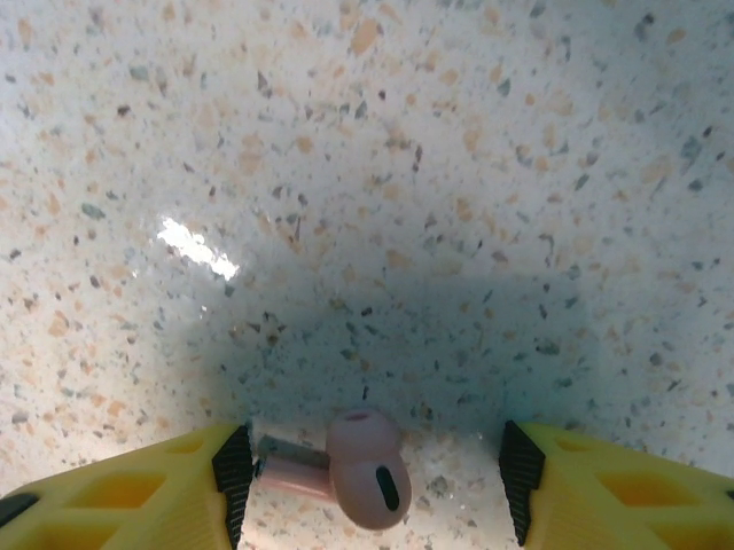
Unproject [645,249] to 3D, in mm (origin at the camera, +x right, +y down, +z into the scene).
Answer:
(49, -5, 79)

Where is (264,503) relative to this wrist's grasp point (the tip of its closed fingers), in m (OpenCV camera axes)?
(-0.025, 0.016, 0.007)

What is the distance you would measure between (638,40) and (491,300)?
0.048 metres

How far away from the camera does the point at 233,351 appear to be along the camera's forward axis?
9.0cm

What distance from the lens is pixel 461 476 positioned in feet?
0.309

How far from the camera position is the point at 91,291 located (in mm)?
89

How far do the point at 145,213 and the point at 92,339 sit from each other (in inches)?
1.18

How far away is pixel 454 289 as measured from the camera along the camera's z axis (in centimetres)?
8.3

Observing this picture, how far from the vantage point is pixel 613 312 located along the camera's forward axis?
8.3 cm

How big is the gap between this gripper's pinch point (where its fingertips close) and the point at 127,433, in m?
0.054

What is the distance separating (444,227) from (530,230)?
0.050 feet

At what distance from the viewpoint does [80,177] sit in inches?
3.25

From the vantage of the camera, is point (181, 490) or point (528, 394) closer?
point (181, 490)

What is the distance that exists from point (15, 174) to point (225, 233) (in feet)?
0.135

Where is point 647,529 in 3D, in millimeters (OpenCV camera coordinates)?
(34, 31, 55)

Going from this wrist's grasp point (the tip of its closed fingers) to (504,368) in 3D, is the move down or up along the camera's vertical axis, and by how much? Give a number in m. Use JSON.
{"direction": "up", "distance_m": 0.017}

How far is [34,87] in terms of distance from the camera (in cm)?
7.9

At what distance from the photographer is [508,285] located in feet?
0.271

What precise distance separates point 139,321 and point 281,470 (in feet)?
0.139

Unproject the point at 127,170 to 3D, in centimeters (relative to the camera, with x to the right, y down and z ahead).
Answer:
(-4.4, -2.0, 8.2)

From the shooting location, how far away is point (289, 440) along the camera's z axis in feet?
0.311

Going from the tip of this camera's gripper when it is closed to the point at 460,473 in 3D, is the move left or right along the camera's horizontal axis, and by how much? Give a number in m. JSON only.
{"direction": "right", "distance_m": 0.018}

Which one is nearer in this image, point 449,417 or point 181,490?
point 181,490

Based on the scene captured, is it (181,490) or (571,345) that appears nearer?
(181,490)
